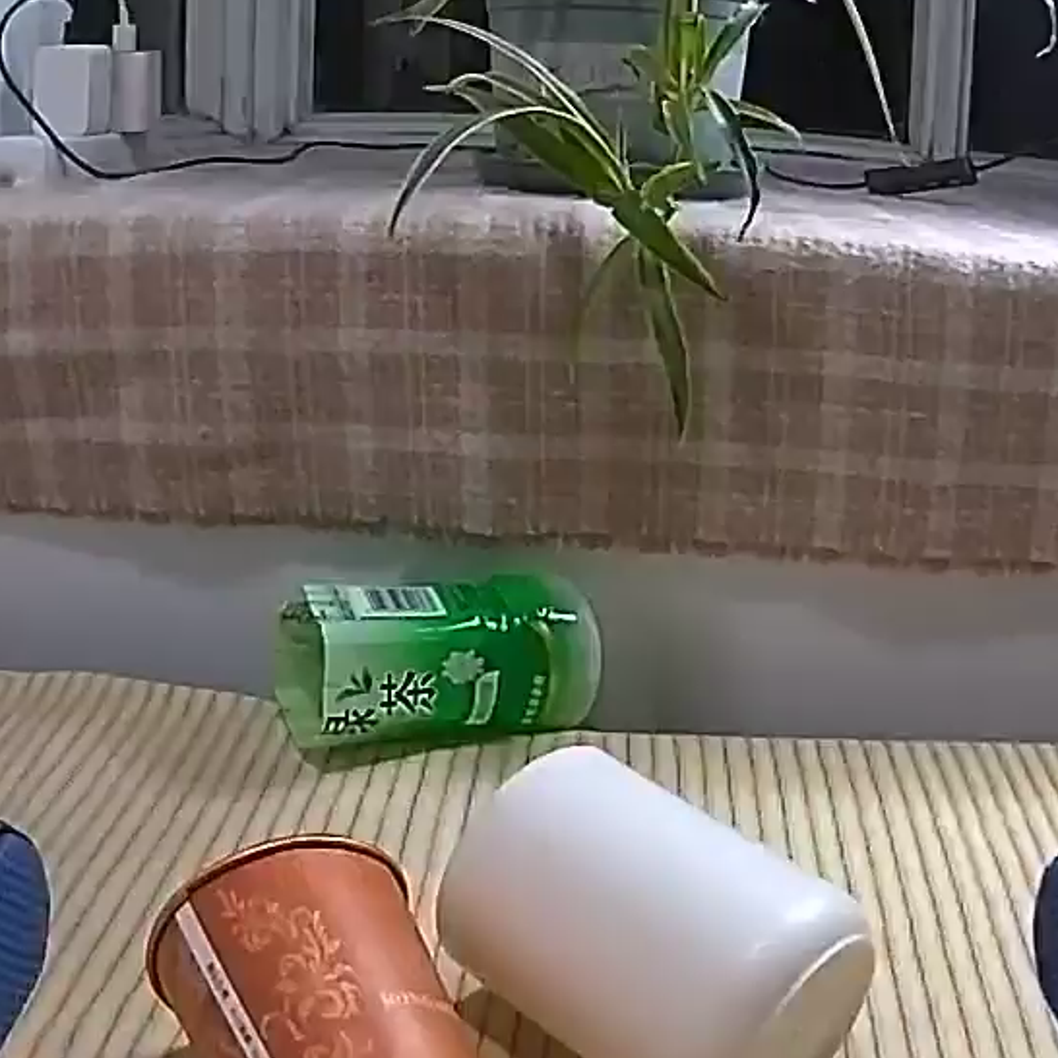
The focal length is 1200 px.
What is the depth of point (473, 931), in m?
0.294
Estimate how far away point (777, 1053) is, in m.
0.252
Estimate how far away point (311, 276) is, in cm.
46.2
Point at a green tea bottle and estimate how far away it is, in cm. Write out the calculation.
Pixel: (442, 661)
Edge pixels: (433, 585), (440, 743)
Size in pixels = √((440 − 433)² + (743 − 585)²) = 158 px
True size ≈ 6.0 cm
Depth = focal length × true size / size in pixels = 1200 × 6.0 / 158 = 45.6 cm
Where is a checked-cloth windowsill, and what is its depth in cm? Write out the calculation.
Pixel: (981, 382)
Edge pixels: (737, 553), (754, 226)
Size in pixels = √((754 − 737)² + (553 − 226)²) = 327 px
True size ≈ 13.4 cm
Depth = focal length × true size / size in pixels = 1200 × 13.4 / 327 = 49.2 cm
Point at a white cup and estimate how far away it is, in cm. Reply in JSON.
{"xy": [646, 933], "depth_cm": 26.3}
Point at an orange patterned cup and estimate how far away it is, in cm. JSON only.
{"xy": [291, 967], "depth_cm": 25.0}
